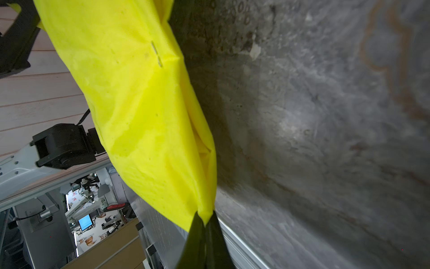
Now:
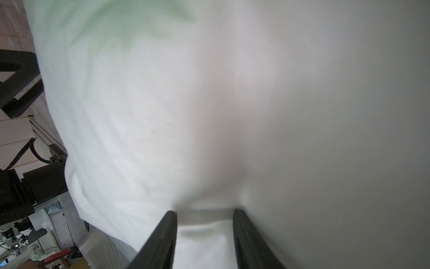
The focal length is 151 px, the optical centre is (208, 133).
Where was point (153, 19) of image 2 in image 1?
out of view
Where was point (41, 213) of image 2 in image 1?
[104, 172]
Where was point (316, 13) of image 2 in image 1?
out of view
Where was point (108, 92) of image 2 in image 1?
out of view
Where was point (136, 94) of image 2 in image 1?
out of view
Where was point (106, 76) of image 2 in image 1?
out of view
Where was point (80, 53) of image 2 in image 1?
out of view
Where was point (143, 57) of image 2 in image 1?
out of view
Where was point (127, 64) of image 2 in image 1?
out of view
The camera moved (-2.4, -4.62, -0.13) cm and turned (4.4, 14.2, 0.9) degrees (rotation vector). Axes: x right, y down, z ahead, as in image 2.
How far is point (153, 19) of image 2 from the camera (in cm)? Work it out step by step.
Same point in image 1: out of view, so can't triangulate
Depth by eye ≈ 5.4 cm
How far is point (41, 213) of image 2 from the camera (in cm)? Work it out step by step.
Same point in image 1: (104, 172)
Lens distortion: small, but non-square pixels can throw off triangulation
Depth by eye ≈ 57.0 cm
